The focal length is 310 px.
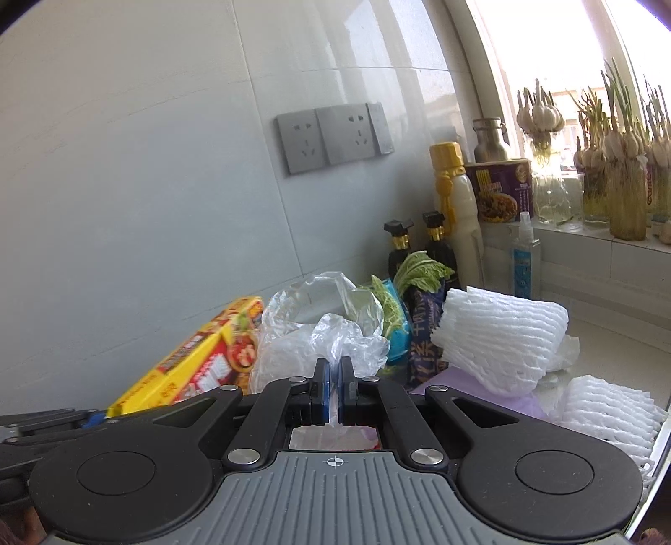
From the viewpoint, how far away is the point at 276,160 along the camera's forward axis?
15.54 inches

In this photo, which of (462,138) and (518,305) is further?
(462,138)

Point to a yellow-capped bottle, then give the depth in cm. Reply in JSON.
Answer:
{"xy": [454, 201], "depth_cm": 43.1}

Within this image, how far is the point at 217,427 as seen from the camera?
6.6 centimetres

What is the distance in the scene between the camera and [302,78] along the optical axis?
379 mm

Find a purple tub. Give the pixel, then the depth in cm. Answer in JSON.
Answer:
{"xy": [498, 193], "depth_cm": 44.6}

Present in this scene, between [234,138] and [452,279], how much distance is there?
14.41 inches

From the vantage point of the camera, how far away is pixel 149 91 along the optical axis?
297 millimetres

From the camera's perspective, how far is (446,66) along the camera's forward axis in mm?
470

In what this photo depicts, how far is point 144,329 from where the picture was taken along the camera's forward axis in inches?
14.55

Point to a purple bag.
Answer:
(461, 382)

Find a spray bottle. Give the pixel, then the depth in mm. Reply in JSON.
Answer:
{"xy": [524, 251], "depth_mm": 392}

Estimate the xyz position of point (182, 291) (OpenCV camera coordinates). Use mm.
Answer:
(-210, 6, 383)

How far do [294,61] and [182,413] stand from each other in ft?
1.541

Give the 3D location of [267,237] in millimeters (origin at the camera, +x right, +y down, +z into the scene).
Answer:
(-97, -68, 414)

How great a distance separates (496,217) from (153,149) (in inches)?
20.75

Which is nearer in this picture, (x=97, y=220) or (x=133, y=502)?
(x=133, y=502)

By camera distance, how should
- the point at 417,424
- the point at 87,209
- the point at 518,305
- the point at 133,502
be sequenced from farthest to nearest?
the point at 87,209, the point at 518,305, the point at 417,424, the point at 133,502

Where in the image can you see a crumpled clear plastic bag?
(335, 330)

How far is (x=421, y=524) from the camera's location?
0.125 feet

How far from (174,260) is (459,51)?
65.6 centimetres

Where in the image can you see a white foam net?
(503,335)

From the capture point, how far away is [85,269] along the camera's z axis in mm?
319
